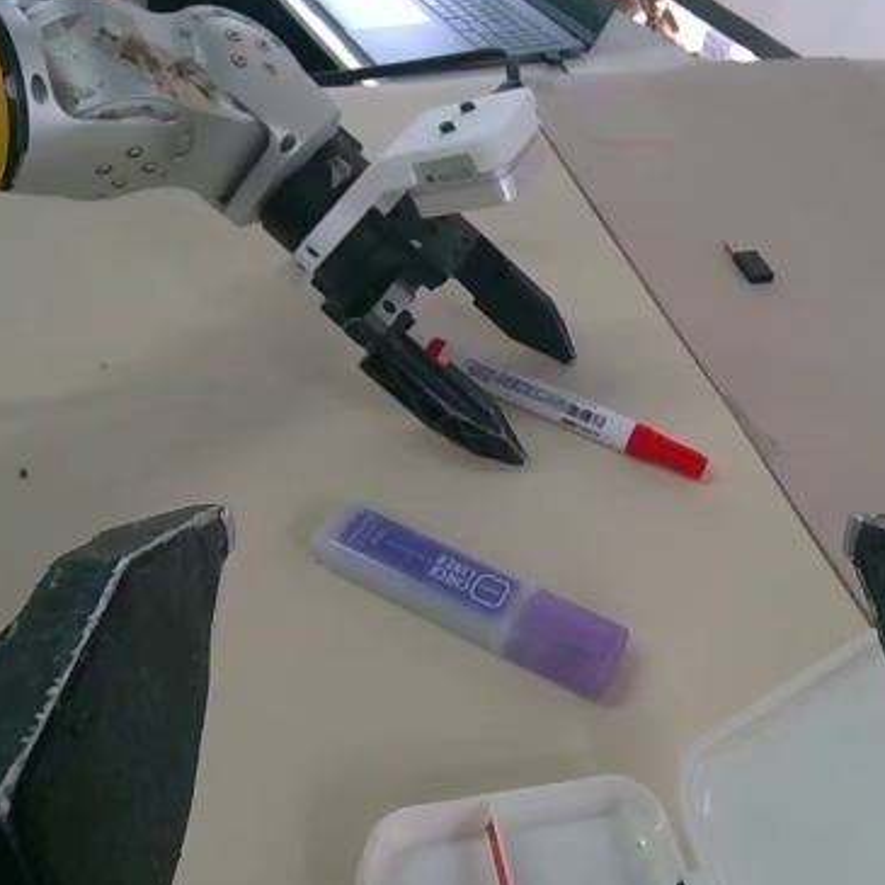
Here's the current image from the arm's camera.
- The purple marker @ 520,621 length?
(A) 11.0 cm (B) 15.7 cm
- (A) 11.0 cm
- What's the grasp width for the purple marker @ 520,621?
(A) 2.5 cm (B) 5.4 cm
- (A) 2.5 cm
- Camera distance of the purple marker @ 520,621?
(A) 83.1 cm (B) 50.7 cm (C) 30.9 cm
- (C) 30.9 cm
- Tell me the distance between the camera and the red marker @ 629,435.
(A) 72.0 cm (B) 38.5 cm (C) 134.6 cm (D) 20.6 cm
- (B) 38.5 cm
